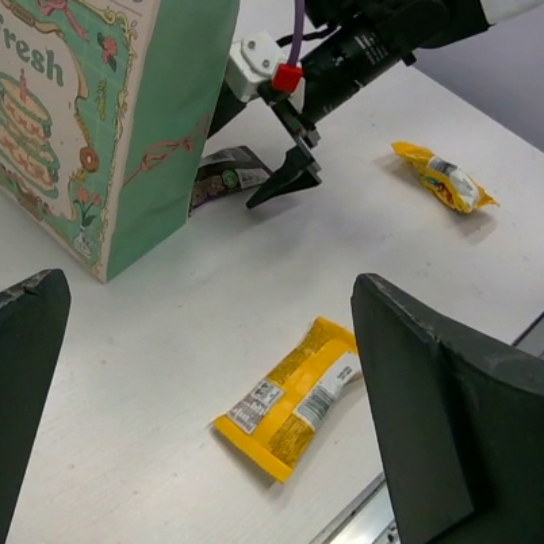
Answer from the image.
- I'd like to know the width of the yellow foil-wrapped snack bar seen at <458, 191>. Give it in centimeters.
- About 4 centimeters across.
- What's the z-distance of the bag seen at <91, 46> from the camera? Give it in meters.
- It's roughly 0.33 meters from the lens.
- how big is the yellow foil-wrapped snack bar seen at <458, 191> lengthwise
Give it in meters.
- My estimate is 0.12 meters.
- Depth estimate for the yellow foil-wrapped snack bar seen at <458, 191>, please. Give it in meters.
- About 0.59 meters from the camera.
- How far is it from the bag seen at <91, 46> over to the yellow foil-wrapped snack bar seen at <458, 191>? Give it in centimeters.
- About 44 centimeters.
